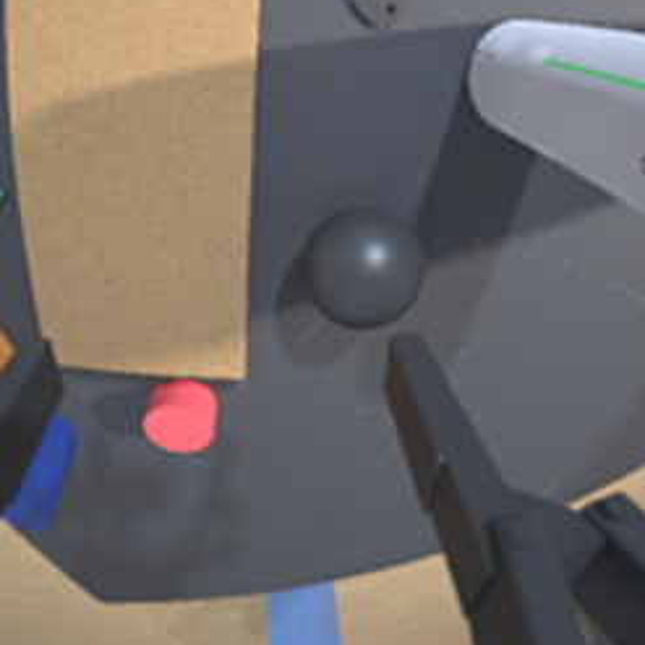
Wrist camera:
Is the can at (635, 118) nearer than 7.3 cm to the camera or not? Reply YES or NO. NO
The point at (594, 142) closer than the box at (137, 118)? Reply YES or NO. YES
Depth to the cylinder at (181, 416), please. From where the picture was taken, the cylinder at (181, 416) is about 26.9 cm away.
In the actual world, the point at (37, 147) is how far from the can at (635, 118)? The point at (37, 147) and the can at (635, 118) are 21.3 cm apart.
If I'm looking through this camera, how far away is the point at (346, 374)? The depth of the point at (346, 374) is 29.3 cm.
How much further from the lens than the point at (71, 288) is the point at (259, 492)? The point at (259, 492) is more remote from the camera than the point at (71, 288) by 13.5 cm.
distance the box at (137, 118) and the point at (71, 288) The actual distance between the box at (137, 118) and the point at (71, 288) is close to 8.9 cm.
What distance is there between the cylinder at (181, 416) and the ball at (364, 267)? The segment joining the cylinder at (181, 416) and the ball at (364, 267) has a length of 14.0 cm.
